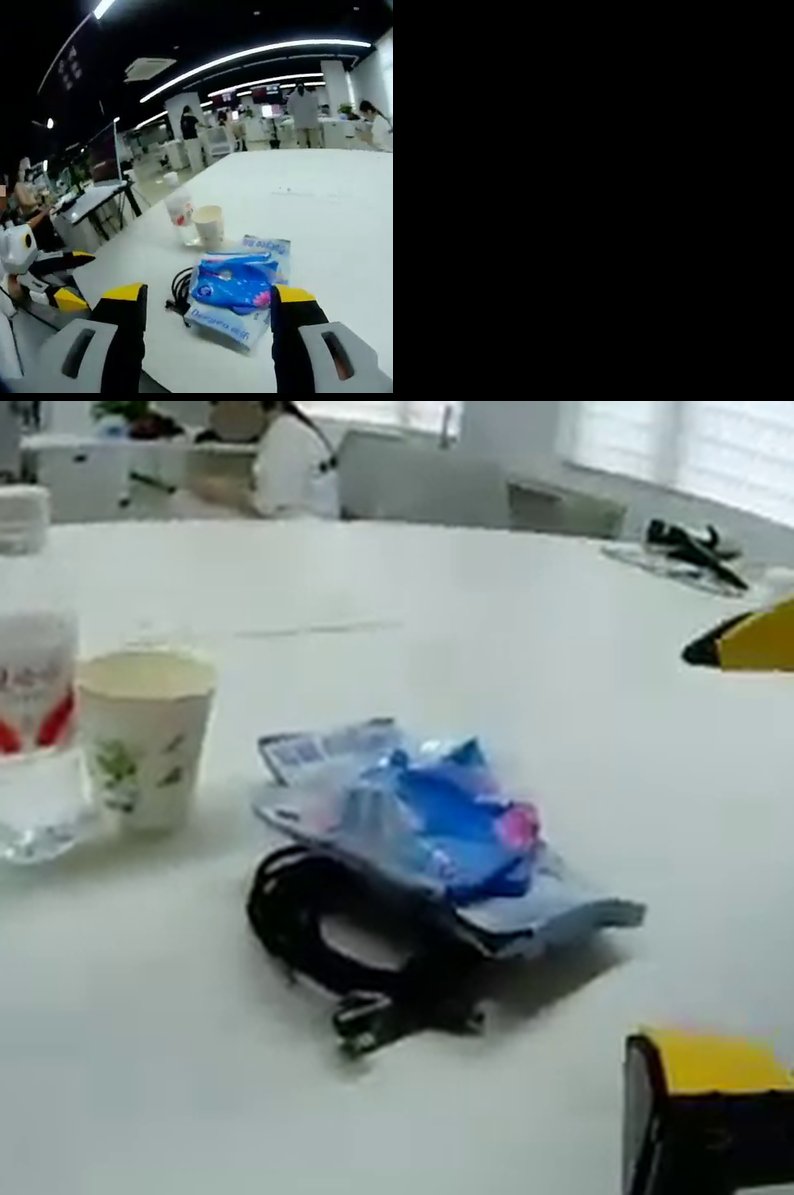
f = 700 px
Can you tell me whether the point at (187, 812) or the white desk at (177, 1077) is closer to the camera? the white desk at (177, 1077)
Compared with the paper cup at (150, 737), is the point at (388, 452) closer to the camera? (yes/no) no
Does the point at (351, 432) fall at a range of less than 480 cm from the camera? (yes/no) yes
Tell me how far into the scene the point at (212, 528) sits, measured from the camera. Round it. 109 cm
Camera-to-point at (471, 538) range? Round it. 140 cm
Report the depth value at the point at (405, 855). Round it. 29 cm
How far does the point at (706, 935) lie from the point of view of this shot? Round it. 37 cm
